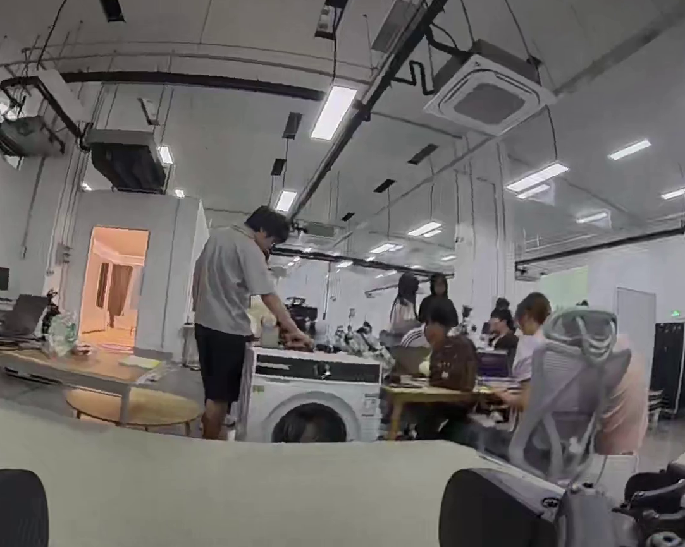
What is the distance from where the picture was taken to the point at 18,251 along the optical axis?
418.8 centimetres

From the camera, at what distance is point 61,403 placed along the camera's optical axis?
7.670 feet

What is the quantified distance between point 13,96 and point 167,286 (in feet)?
13.46

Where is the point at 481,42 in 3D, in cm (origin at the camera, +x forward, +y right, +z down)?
(282.7, 141.5, -209.0)

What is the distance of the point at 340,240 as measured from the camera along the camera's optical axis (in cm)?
890.1

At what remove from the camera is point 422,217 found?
339.62 inches

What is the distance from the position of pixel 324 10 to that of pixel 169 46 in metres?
2.54

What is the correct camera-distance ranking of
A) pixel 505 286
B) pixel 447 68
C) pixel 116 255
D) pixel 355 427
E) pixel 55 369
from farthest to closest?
pixel 505 286
pixel 116 255
pixel 447 68
pixel 355 427
pixel 55 369

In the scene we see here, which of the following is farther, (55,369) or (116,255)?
(116,255)

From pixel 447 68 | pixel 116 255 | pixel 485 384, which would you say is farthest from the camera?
pixel 116 255

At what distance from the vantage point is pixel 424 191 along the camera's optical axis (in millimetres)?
8362

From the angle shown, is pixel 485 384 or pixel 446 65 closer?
pixel 485 384

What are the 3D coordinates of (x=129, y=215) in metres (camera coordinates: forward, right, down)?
(5.634, -3.754, -1.130)

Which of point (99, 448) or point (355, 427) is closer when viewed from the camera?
point (99, 448)

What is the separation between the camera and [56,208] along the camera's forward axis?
455.7 cm

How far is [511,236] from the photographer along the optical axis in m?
6.98

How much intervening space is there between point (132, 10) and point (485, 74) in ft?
15.70

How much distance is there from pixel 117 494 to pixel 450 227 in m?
8.03

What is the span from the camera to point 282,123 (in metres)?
7.14

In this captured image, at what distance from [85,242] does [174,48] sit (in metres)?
3.76

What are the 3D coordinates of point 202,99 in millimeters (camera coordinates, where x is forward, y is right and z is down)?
(6199, -2552, -3505)

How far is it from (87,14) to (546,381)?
21.835 feet

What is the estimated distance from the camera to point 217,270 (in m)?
1.95
